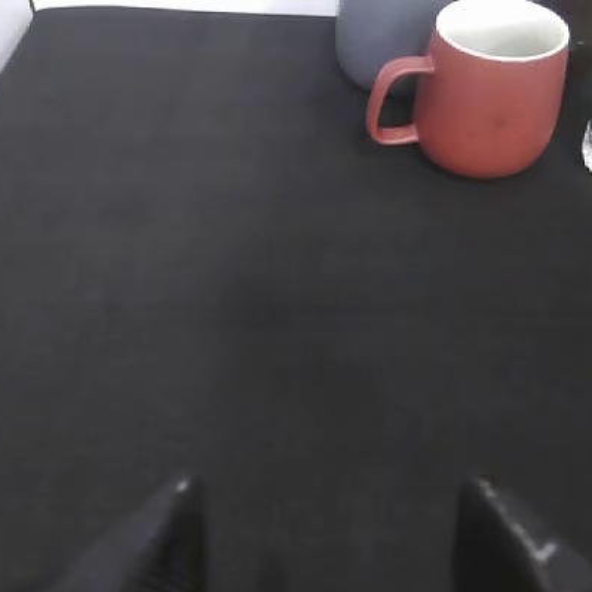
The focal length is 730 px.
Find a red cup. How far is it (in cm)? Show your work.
Pixel: (487, 104)
Edge pixels: (415, 56), (558, 112)
Size in pixels = √((558 − 415)² + (112 − 56)²) = 154 px
True size ≈ 9.1 cm
Depth = focal length × true size / size in pixels = 730 × 9.1 / 154 = 43.1 cm
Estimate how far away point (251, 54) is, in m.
0.567
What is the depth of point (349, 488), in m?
0.317
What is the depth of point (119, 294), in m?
0.394
